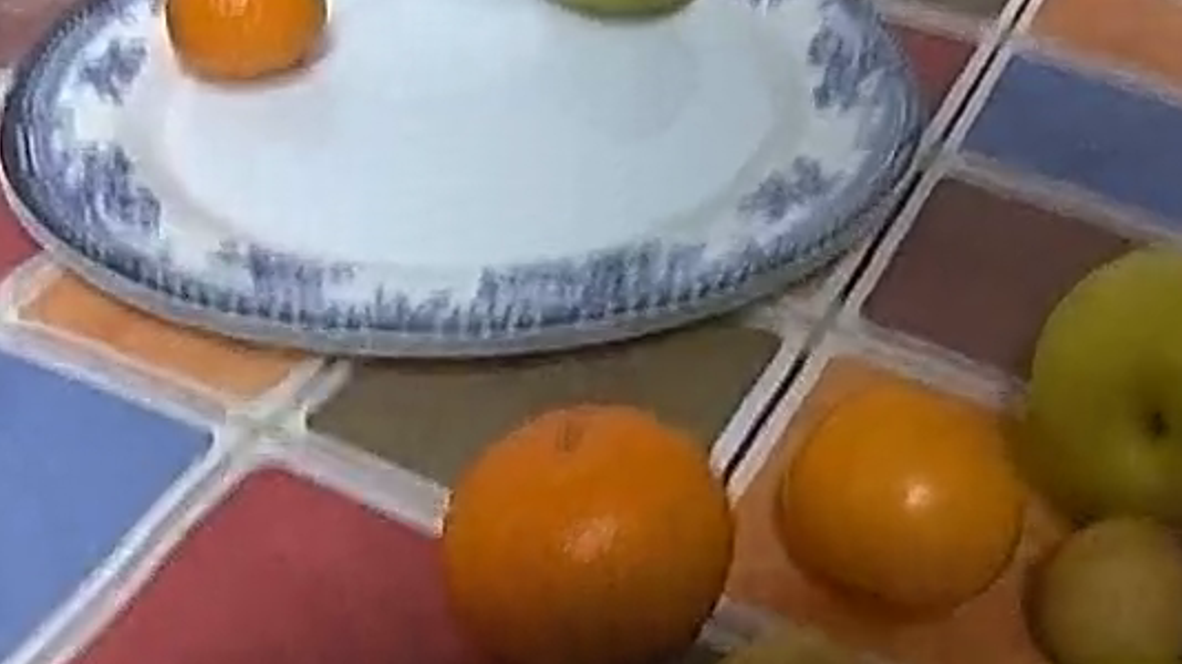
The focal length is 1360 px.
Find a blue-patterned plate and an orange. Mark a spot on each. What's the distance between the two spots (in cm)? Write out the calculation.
Blue-patterned plate: pixel (488, 164), depth ≈ 29.9 cm
Orange: pixel (585, 534), depth ≈ 18.3 cm
Difference in the image plane ≈ 7.9 cm
Depth difference = 29.9 - 18.3 = 11.6 cm
Total distance = √(difference in the image plane² + depth difference²) = √(7.9² + 11.6²) = 14.0 cm
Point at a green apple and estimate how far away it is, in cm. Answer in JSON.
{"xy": [1163, 395], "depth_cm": 18.9}
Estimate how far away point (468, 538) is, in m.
0.19
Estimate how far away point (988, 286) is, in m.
0.27
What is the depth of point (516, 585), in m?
0.18
